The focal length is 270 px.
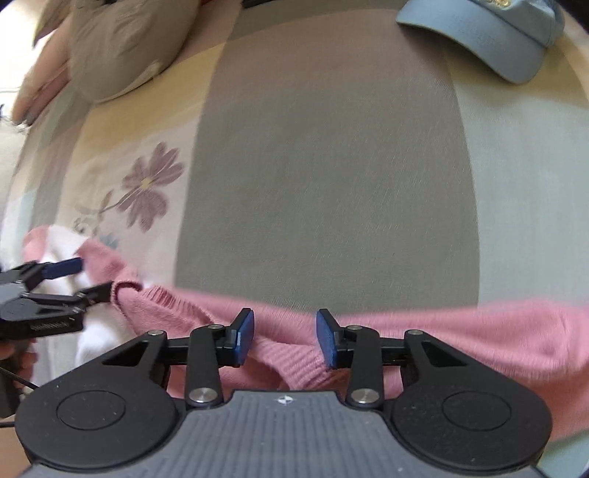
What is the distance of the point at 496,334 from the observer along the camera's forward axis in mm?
113

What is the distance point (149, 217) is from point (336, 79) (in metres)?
0.225

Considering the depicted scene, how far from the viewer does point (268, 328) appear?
154 millimetres

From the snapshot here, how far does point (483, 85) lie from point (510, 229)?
12.8cm

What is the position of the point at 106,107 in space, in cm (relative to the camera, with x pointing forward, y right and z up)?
(35.5, -31.6, 25.6)

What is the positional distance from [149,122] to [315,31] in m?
0.229

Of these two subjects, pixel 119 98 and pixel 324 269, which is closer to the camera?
pixel 324 269

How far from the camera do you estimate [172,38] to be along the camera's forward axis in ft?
0.883

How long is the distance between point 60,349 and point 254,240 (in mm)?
377

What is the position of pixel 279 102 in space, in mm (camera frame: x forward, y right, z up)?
(218, -5, 134)

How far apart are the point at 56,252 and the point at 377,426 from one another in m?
0.492

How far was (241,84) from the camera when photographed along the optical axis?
240 mm

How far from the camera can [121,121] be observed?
32.0 centimetres

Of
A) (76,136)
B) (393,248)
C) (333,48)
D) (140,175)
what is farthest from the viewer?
(76,136)

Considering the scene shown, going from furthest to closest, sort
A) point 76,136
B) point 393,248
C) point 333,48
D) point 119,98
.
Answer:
point 76,136 → point 119,98 → point 333,48 → point 393,248

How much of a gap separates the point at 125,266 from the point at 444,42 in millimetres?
391

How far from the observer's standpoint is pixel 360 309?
0.560 feet

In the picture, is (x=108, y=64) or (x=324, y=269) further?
(x=108, y=64)

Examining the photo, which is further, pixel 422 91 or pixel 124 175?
pixel 124 175

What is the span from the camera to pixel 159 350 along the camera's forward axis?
73mm

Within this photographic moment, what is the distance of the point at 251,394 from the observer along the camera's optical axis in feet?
0.180

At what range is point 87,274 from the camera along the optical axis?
0.811 feet

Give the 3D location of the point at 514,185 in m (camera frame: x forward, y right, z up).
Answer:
(0.140, 0.163, 0.048)
